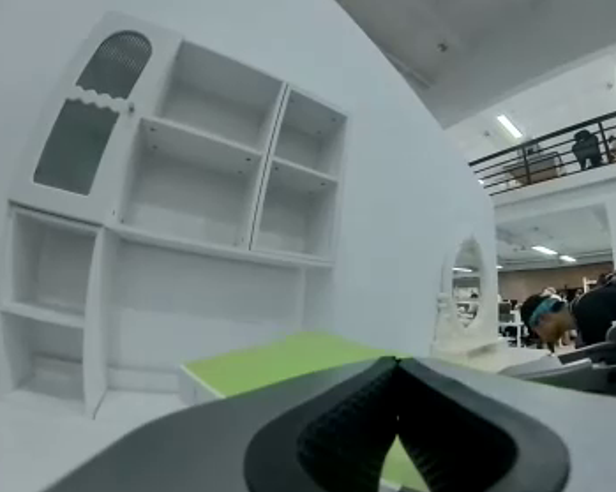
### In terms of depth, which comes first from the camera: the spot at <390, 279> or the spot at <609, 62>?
the spot at <390, 279>

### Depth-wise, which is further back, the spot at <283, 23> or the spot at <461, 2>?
the spot at <461, 2>

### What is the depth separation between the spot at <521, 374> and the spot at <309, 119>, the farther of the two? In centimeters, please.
93.3 centimeters

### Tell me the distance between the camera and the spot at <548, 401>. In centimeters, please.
5.0 centimeters

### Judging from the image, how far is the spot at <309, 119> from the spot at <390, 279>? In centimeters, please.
84.5 centimeters

